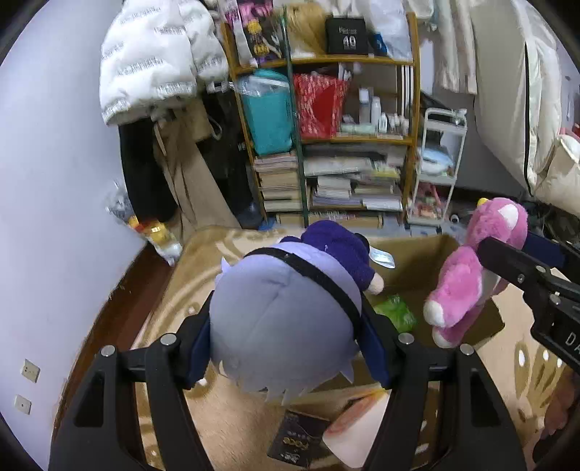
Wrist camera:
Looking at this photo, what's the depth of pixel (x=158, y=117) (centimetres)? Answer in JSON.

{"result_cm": 62.6}

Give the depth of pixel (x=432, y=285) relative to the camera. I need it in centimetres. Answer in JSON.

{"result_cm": 27.5}

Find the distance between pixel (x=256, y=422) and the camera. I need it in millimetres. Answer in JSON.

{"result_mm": 191}

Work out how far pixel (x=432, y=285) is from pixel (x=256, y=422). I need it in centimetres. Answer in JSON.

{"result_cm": 30.1}

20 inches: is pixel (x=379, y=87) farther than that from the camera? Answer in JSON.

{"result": true}

